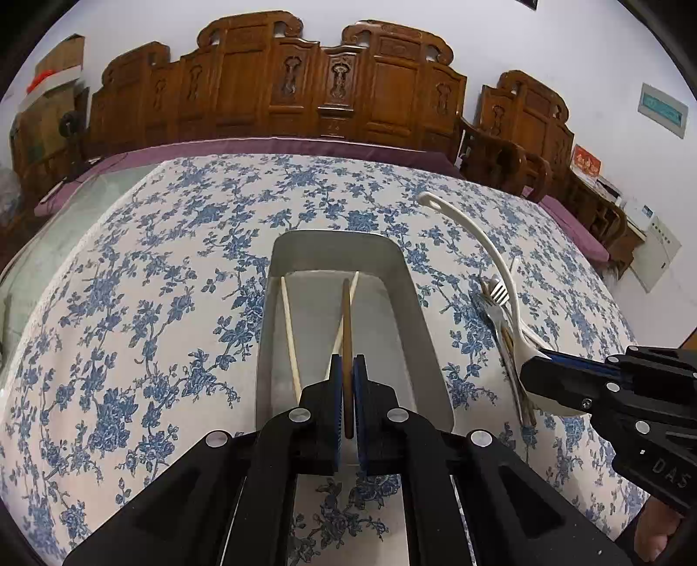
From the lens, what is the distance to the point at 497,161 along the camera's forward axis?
0.752m

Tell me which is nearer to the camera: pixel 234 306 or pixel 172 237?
pixel 234 306

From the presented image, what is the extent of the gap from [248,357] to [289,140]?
103.2cm

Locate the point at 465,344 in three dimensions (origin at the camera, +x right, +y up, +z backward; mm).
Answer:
(122, -50, -256)

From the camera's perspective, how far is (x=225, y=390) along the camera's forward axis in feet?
0.628

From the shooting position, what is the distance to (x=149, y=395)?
171mm

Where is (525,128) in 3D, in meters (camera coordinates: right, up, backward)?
(0.958, 0.906, -0.991)

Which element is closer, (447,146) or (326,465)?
(326,465)

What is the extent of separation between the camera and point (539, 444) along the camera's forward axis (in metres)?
0.182

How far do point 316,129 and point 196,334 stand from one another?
3.672 feet

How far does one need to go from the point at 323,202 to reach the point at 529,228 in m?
0.460

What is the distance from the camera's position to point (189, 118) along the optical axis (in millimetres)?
913

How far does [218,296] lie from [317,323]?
4.25 inches

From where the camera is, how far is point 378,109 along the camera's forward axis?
3.237 ft

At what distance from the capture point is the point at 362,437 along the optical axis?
73mm

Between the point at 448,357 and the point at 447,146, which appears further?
the point at 447,146

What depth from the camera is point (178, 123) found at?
0.915 m
